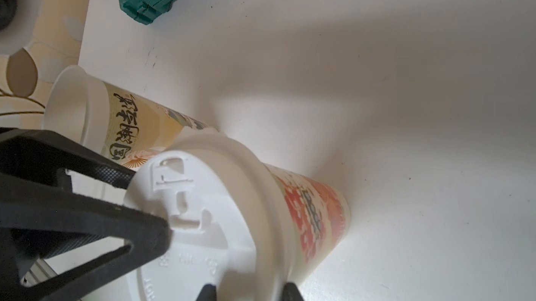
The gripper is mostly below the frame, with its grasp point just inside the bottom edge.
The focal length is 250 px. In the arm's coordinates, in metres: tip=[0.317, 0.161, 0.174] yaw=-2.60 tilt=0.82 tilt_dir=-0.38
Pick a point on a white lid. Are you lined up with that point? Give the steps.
White lid: at (199, 184)
Where the gripper would land if lowered vertically: (246, 299)
Gap right in the picture ~ -0.017 m
Gap up in the picture ~ 0.039 m
Picture right, in the arm's axes = (cos(yaw), sin(yaw)) = (cos(-2.60), sin(-2.60)) = (-0.857, -0.516)
Picture up, in the arm's axes = (-sin(yaw), cos(yaw)) = (0.516, -0.857)
Move = gap right * picture right + gap up * picture up = -0.017 * (-0.857, -0.516) + 0.039 * (0.516, -0.857) = (0.035, -0.025) m
Goal = tip + move = (0.317, 0.161) + (0.035, -0.025) = (0.352, 0.136) m
Length of the move = sqrt(0.035**2 + (-0.025)**2) = 0.043 m
Lined up (within 0.02 m)? 0.043 >= 0.02, so no
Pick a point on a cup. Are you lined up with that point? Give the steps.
Cup: at (106, 118)
Where the gripper would land if lowered vertically: (246, 299)
Gap right in the picture ~ -0.145 m
Gap up in the picture ~ 0.092 m
Picture right, in the arm's axes = (cos(yaw), sin(yaw)) = (cos(-2.60), sin(-2.60)) = (-0.857, -0.516)
Picture up, in the arm's axes = (-sin(yaw), cos(yaw)) = (0.516, -0.857)
Move = gap right * picture right + gap up * picture up = -0.145 * (-0.857, -0.516) + 0.092 * (0.516, -0.857) = (0.172, -0.004) m
Goal = tip + move = (0.317, 0.161) + (0.172, -0.004) = (0.489, 0.157) m
Length of the move = sqrt(0.172**2 + (-0.004)**2) = 0.172 m
Lined up (within 0.02 m)? 0.172 >= 0.02, so no
